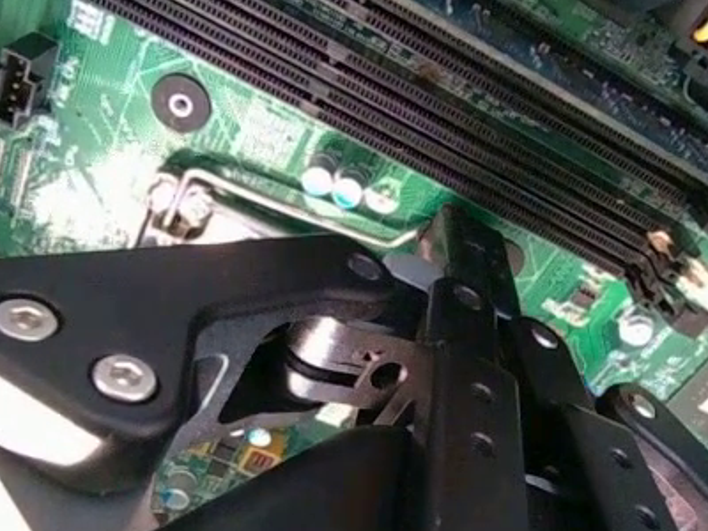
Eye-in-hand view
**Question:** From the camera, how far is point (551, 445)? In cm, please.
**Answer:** approximately 10.0 centimeters

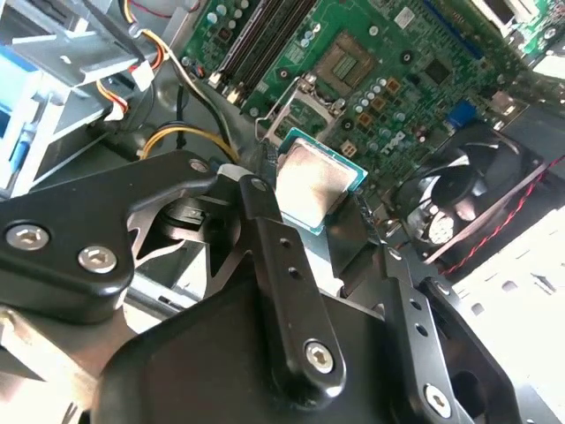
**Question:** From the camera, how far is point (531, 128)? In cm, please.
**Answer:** approximately 25.9 centimeters

